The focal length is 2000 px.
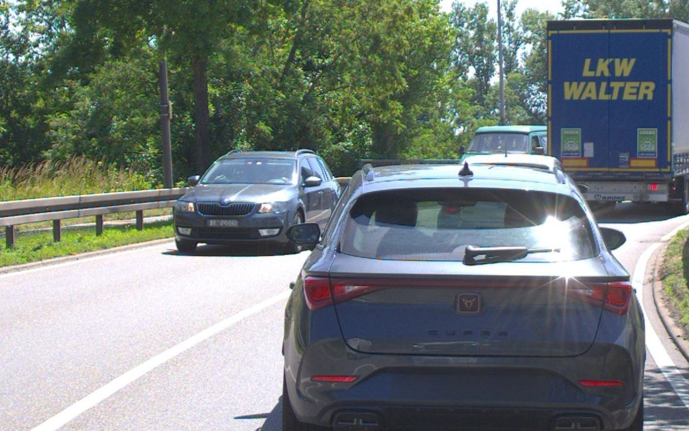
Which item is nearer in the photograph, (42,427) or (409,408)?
(409,408)

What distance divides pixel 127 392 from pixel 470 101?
184 feet

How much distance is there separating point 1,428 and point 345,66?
43.8 m

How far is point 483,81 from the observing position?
6690 cm

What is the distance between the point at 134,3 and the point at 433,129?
22571 mm

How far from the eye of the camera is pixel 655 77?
3993 centimetres

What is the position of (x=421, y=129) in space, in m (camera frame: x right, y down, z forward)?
(2.28, -2.54, 59.60)

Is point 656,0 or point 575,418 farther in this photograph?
point 656,0

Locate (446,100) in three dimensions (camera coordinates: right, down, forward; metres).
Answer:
(3.49, -3.91, 68.03)

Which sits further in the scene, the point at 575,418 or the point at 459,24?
the point at 459,24

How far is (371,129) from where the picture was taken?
6284cm

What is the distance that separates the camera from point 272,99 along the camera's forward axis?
5161 cm

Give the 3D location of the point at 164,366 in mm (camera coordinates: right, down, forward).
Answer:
(-1249, 1040, 13885)

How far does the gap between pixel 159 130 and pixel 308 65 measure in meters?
5.22

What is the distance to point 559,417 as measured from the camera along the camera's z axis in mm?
8458

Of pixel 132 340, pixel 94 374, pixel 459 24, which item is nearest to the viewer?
pixel 94 374

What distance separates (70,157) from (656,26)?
19516 millimetres

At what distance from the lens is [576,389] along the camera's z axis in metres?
8.59

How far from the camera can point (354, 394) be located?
28.4 feet

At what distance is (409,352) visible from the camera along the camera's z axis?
860 centimetres

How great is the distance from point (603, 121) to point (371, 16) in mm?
15914

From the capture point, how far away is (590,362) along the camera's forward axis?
8.54m

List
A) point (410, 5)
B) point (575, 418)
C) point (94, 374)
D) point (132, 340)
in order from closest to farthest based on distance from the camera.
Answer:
point (575, 418) → point (94, 374) → point (132, 340) → point (410, 5)
